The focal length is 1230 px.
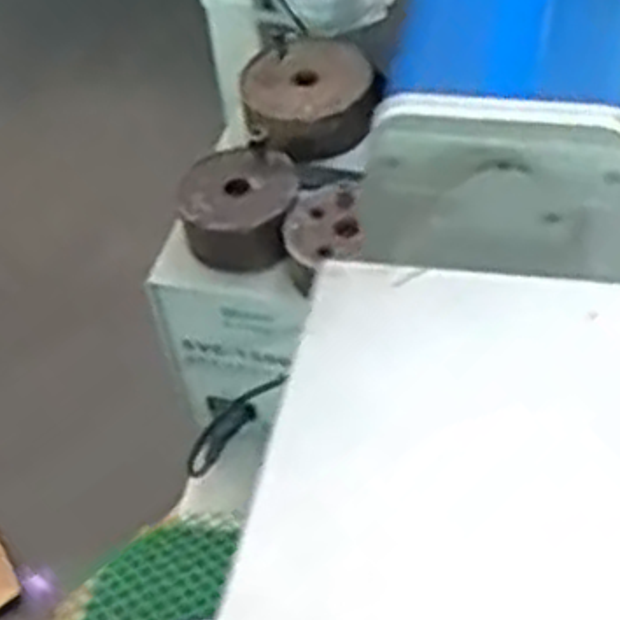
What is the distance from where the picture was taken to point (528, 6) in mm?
419

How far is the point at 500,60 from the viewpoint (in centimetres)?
40.0

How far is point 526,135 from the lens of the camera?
15.24 inches

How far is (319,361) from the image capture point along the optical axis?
309mm

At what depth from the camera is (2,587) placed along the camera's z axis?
5.076 ft

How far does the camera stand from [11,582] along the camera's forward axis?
5.086 feet

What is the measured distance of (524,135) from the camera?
0.388 meters

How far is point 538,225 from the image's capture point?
35.3cm

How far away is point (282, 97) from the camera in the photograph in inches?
29.44
